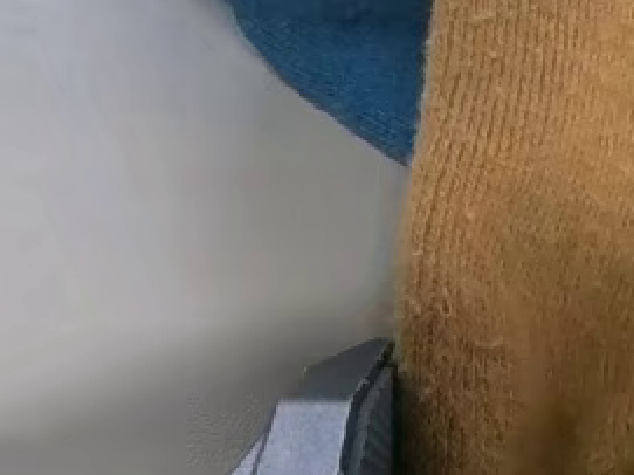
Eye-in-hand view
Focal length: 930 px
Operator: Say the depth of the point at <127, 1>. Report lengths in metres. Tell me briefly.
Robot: About 0.124 m.
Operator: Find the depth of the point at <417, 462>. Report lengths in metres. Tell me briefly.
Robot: Looks like 0.085 m.
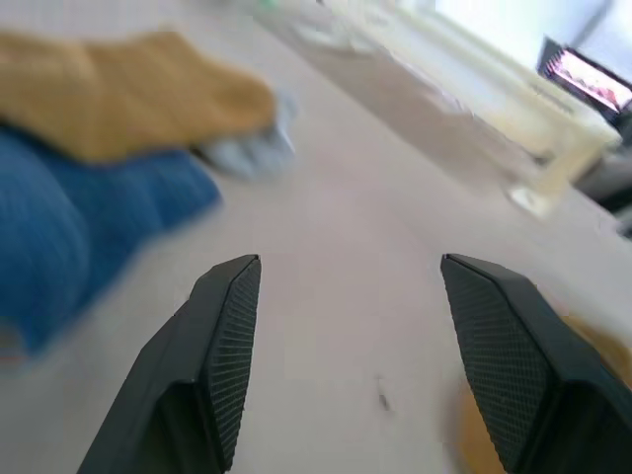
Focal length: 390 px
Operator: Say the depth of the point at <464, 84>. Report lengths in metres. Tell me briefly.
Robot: About 0.380 m.
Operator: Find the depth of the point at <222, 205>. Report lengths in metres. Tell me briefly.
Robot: Looks like 0.210 m.
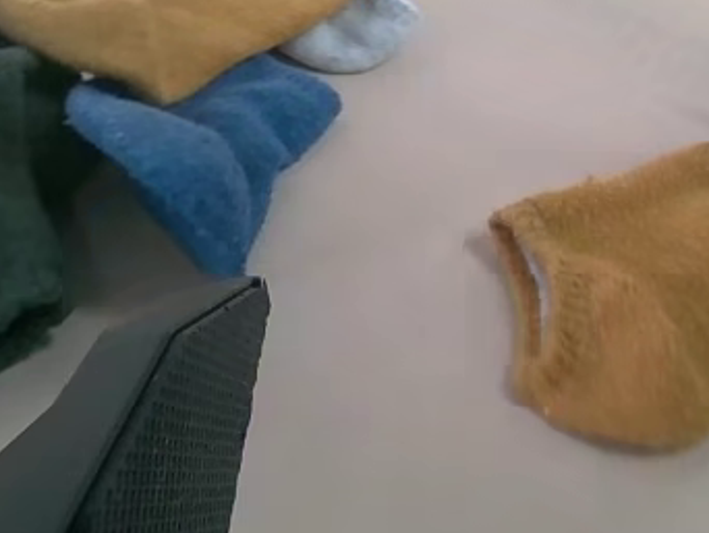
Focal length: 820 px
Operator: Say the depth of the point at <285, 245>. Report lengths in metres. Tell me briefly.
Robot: About 0.250 m.
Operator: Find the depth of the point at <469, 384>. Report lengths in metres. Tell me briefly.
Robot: Looks like 0.214 m.
